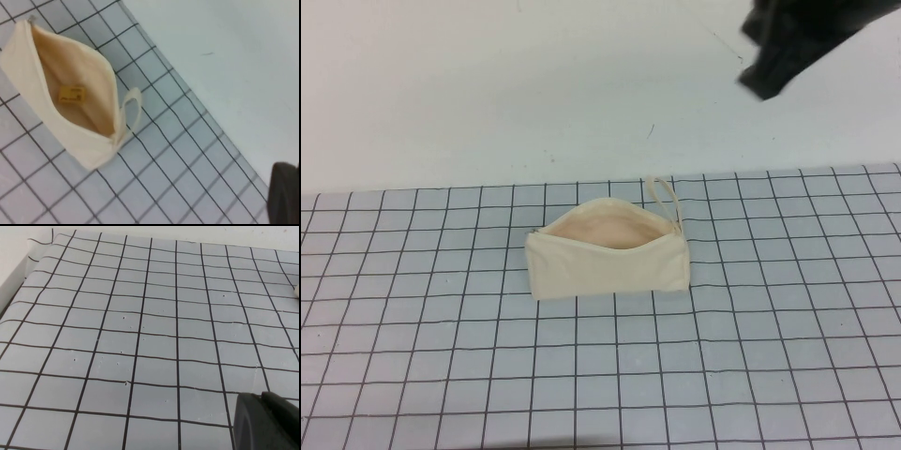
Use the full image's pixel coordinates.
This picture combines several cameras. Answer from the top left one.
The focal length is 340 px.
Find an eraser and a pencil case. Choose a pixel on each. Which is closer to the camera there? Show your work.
Eraser: pixel (72, 95), depth ~ 46.8 cm
Pencil case: pixel (88, 140), depth ~ 38.7 cm
Depths: 38.7 < 46.8
Closer: pencil case
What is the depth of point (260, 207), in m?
0.59
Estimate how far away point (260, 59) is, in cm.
44.4
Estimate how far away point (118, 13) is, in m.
0.57
